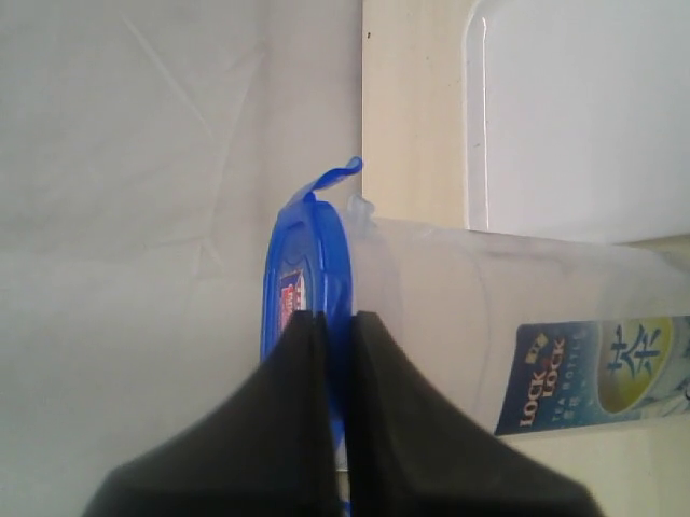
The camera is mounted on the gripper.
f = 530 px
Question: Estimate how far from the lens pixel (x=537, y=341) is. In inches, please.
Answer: 6.2 inches

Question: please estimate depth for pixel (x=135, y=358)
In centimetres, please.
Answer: 53.2 centimetres

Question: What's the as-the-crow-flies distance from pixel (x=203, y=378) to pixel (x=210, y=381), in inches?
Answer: 0.3 inches

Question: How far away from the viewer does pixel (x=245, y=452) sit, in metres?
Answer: 0.062 metres

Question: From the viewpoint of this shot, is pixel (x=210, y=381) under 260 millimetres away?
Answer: No

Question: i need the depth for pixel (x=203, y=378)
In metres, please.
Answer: 0.547 metres

